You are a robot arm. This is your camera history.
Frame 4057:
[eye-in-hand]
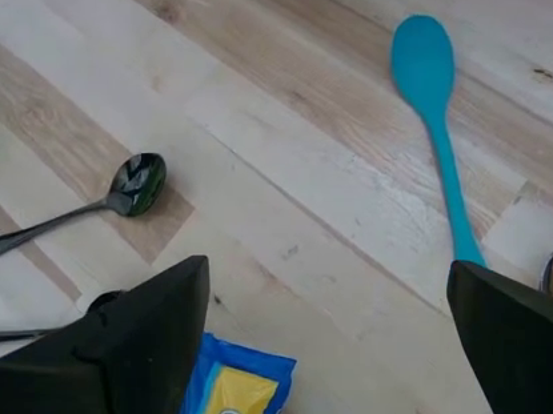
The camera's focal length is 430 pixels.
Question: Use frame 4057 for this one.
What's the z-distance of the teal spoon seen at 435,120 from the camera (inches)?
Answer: approximately 9.8 inches

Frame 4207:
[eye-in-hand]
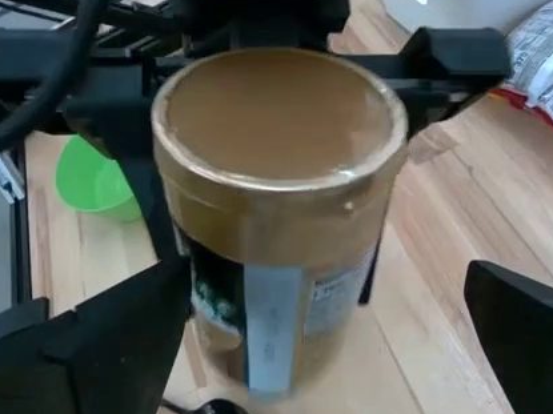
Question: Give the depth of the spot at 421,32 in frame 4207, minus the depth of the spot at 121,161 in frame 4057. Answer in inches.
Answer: -5.9 inches

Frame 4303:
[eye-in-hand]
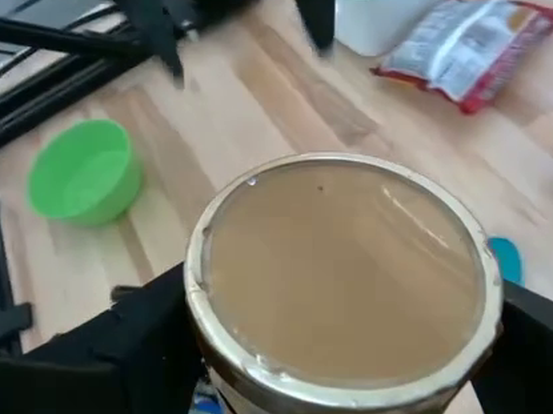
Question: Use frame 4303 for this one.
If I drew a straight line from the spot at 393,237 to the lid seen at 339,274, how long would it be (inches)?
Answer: approximately 0.6 inches

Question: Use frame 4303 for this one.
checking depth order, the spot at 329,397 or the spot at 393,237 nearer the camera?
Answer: the spot at 329,397

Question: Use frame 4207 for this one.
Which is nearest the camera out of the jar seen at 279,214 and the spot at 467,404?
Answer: the jar seen at 279,214

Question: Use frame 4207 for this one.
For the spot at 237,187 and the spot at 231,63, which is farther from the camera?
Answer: the spot at 231,63

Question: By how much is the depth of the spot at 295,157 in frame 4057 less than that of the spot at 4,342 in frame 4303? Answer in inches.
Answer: 6.1 inches

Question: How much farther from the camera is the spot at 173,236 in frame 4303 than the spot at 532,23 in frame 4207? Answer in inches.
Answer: 3.3 inches

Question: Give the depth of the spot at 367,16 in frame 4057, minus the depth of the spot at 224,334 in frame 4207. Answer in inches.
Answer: 5.9 inches

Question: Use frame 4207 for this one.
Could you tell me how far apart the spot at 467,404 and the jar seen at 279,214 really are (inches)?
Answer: approximately 9.9 inches

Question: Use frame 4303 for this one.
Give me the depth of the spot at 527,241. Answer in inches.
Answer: approximately 13.1 inches

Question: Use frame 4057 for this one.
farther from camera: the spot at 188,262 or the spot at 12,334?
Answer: the spot at 12,334

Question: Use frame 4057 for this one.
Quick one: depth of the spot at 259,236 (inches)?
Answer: approximately 10.5 inches

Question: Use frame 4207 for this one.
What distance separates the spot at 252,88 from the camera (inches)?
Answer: approximately 4.3 inches

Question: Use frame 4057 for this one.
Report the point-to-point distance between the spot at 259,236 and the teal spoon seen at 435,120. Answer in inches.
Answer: approximately 4.9 inches

